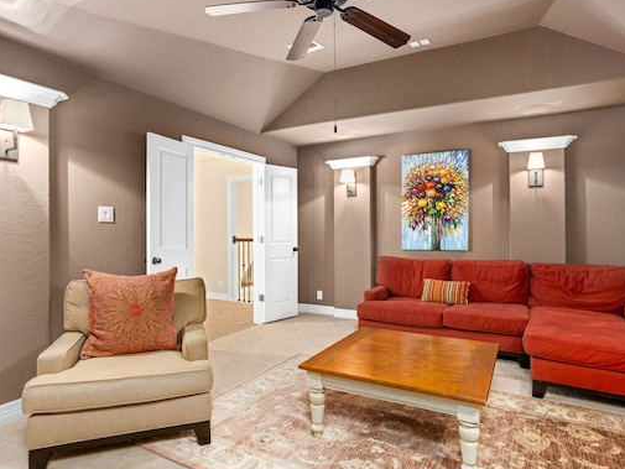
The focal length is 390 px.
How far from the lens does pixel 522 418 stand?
8.12 feet

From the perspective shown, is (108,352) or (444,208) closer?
(108,352)

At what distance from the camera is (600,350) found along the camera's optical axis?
2587mm

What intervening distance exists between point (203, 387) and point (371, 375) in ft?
3.07

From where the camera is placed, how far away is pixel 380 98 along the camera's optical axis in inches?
162

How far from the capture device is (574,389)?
288 centimetres

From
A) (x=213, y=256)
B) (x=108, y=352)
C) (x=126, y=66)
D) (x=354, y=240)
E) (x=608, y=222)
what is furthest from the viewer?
(x=213, y=256)

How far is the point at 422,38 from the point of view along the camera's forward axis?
3532 mm

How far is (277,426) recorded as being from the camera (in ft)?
7.93

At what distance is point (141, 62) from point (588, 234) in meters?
4.64

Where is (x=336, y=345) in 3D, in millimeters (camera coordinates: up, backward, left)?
(-779, -2715, -166)

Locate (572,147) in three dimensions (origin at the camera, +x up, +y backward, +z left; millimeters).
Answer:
(928, -4095, -2780)

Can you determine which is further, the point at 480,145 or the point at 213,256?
the point at 213,256

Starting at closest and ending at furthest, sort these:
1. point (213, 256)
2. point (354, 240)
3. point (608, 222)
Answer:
1. point (608, 222)
2. point (354, 240)
3. point (213, 256)

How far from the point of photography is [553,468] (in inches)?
77.1

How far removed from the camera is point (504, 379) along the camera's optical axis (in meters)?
3.17

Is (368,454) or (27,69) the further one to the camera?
(27,69)

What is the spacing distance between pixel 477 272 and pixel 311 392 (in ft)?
8.63

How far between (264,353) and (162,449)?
5.71ft

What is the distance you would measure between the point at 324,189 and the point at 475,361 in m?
3.65

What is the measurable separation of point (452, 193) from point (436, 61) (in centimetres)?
157

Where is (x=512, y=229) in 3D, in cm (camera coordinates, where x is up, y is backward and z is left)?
(6, -428, -223)

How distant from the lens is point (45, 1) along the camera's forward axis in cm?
241
